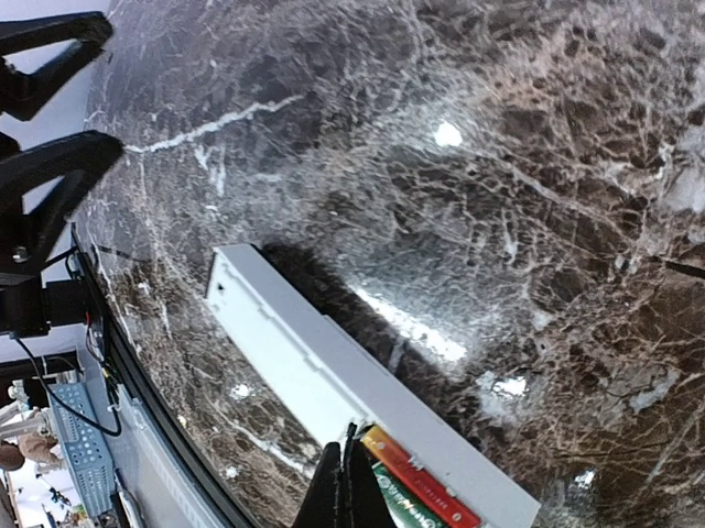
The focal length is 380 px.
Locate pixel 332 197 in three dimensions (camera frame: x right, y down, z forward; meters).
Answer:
(-0.004, -0.024, 0.136)

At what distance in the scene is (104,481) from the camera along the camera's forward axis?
54.2 cm

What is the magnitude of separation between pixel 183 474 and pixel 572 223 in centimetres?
33.6

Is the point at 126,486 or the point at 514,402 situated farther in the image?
the point at 126,486

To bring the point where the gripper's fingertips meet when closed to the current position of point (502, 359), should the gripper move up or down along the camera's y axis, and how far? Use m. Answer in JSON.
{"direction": "up", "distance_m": 0.025}

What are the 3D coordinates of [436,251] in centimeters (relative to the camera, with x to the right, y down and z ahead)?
(2.8, -0.4, 11.0)

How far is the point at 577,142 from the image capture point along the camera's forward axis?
79 mm

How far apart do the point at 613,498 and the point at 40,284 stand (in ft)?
1.836

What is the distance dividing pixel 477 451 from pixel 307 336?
0.066 meters

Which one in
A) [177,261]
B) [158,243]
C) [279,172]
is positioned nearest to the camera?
[279,172]

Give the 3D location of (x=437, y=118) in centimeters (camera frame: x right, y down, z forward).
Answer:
(2.9, -4.4, 10.5)

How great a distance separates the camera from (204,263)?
20.4 cm

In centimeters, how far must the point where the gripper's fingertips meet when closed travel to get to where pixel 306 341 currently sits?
4.0

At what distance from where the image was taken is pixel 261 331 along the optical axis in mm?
132

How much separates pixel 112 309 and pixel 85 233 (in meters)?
0.176

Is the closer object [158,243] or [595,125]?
[595,125]

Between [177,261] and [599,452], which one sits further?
[177,261]

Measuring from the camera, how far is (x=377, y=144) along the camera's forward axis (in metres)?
0.121

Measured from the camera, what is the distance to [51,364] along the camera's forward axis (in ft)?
1.930

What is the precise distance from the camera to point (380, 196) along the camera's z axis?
0.121m

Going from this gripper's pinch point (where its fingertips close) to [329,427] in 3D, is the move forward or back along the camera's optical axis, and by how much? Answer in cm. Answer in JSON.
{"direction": "forward", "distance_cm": 2.0}

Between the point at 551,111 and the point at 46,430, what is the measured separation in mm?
1471

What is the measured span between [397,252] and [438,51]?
6.6 centimetres

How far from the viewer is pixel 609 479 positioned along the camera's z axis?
7.5 cm

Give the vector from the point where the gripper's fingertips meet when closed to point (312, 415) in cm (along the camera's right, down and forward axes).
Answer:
(-1.0, -0.2, 2.5)

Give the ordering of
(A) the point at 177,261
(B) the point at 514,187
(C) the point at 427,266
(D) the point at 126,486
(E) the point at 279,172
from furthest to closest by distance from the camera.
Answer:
(D) the point at 126,486 > (A) the point at 177,261 > (E) the point at 279,172 > (C) the point at 427,266 > (B) the point at 514,187

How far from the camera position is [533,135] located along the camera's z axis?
8.7 cm
